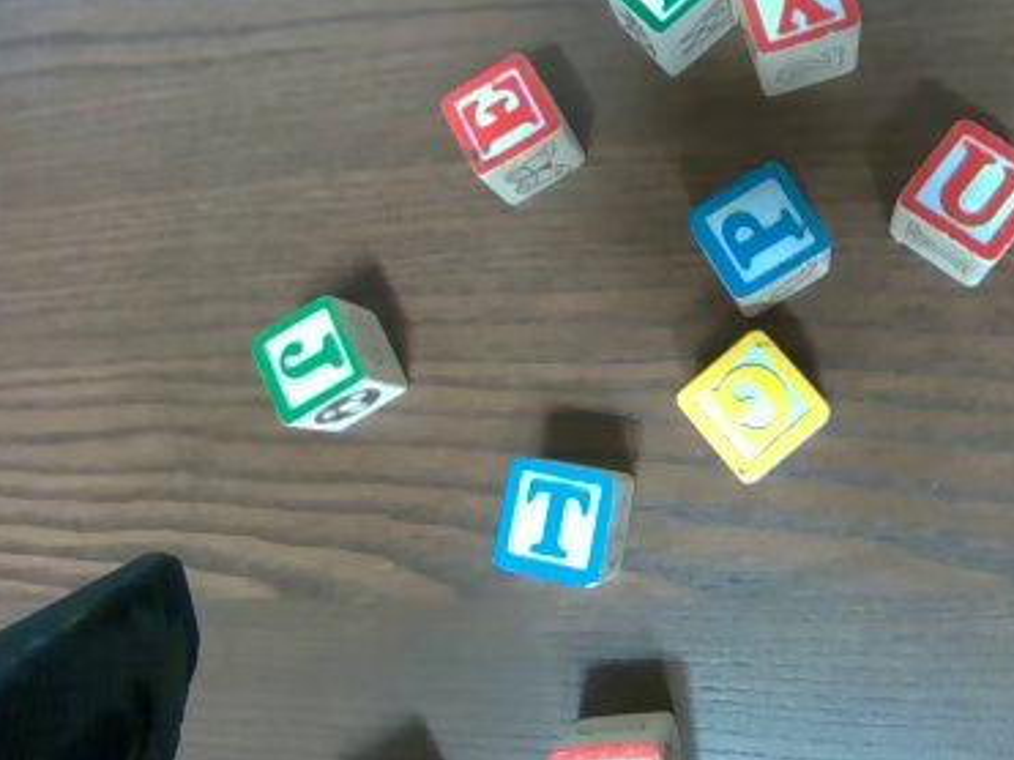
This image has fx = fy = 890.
If the photo is cropped starting at the lower edge, would the blue-edged cube at 761,236 be removed before the yellow cube at 755,405?
No
In standard image coordinates, where y grows downward, which of the yellow cube at 755,405 or the blue-edged cube at 761,236 has the larger y value?
The yellow cube
